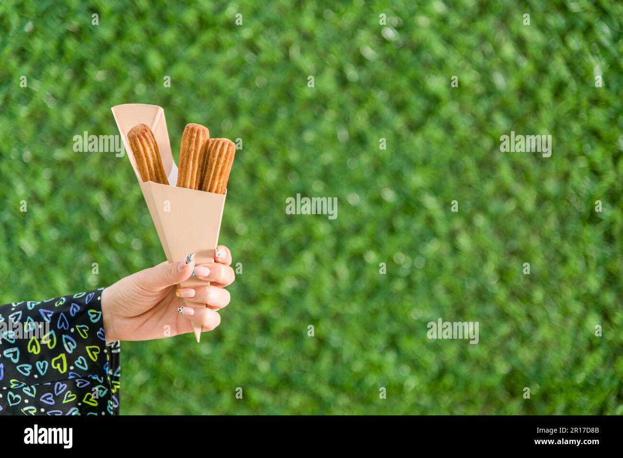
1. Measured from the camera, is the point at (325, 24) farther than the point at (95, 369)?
yes
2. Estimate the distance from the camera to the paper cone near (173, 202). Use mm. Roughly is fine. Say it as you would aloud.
six hundred thirty millimetres
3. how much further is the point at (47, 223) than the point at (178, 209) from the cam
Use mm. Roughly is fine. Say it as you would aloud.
three hundred five millimetres
